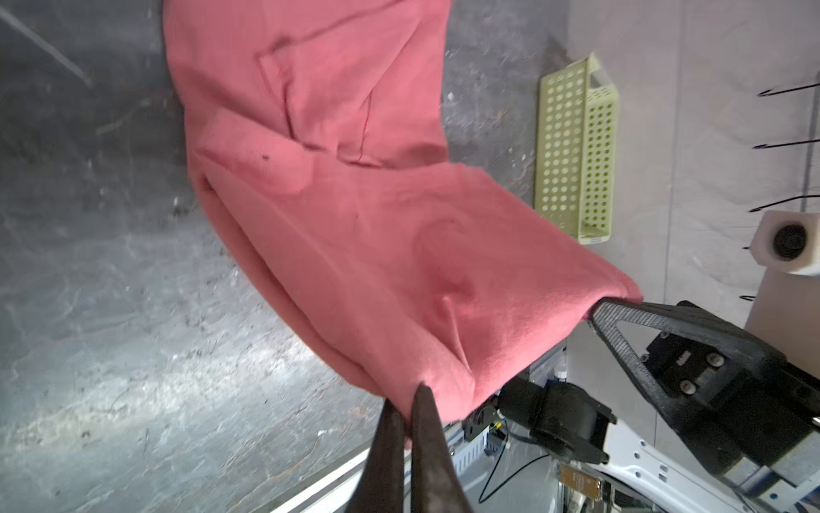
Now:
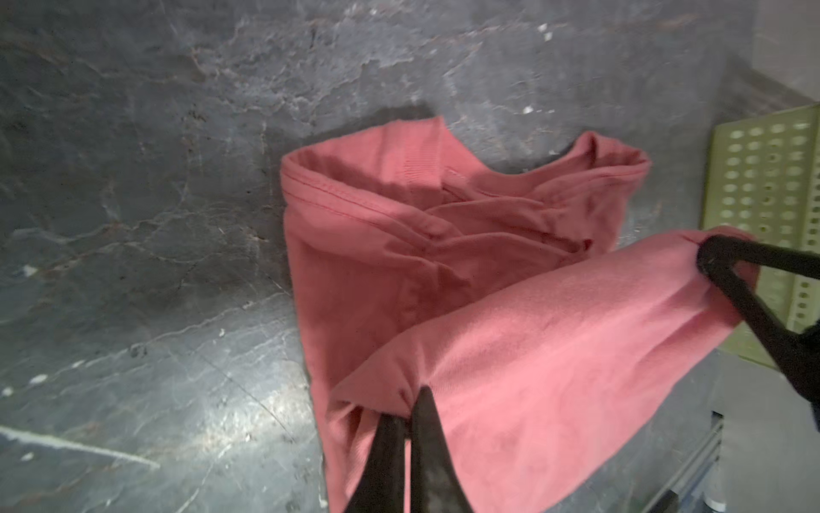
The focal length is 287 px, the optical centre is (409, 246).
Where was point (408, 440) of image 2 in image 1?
on the gripper
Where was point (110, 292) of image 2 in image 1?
out of view
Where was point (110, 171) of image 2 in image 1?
out of view
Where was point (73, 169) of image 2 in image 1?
out of view
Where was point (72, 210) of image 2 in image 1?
out of view
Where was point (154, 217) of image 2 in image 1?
out of view
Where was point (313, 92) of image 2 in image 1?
out of view
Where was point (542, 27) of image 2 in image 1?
out of view
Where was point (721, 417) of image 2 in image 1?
hidden
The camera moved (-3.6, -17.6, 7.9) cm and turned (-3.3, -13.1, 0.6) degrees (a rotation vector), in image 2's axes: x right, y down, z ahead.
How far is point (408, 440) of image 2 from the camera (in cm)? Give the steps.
In image 1: it moves with the camera, so can't triangulate
Estimated depth ≈ 7.4 cm
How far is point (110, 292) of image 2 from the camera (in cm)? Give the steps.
In image 1: out of view, so can't triangulate
Estimated depth ≈ 10.2 cm
